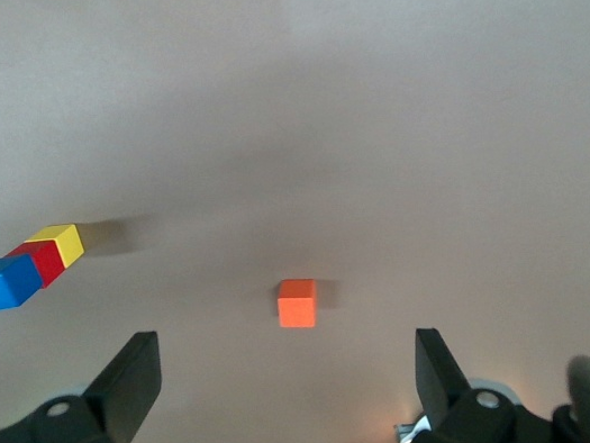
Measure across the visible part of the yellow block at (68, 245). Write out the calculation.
True size ≈ 6.4 cm
Endpoints: (43, 229), (82, 254)
Size in pixels = √((82 − 43)² + (254 − 229)²) = 46 px
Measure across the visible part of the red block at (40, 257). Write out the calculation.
True size ≈ 6.3 cm
Endpoints: (24, 243), (60, 274)
Size in pixels = √((60 − 24)² + (274 − 243)²) = 48 px
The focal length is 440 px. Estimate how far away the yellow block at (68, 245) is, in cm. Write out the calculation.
Distance = focal length × true size ÷ size in pixels = 440 × 6.4 ÷ 46 = 61.2 cm
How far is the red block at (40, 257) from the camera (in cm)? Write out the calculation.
Distance = focal length × true size ÷ size in pixels = 440 × 6.3 ÷ 48 = 57.8 cm
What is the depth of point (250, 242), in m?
0.640
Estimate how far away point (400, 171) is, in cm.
58.8
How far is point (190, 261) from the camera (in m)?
0.657
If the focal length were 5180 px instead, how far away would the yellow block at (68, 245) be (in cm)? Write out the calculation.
Distance = focal length × true size ÷ size in pixels = 5180 × 6.4 ÷ 46 = 720.7 cm
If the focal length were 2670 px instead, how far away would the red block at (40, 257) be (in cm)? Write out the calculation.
Distance = focal length × true size ÷ size in pixels = 2670 × 6.3 ÷ 48 = 350.4 cm
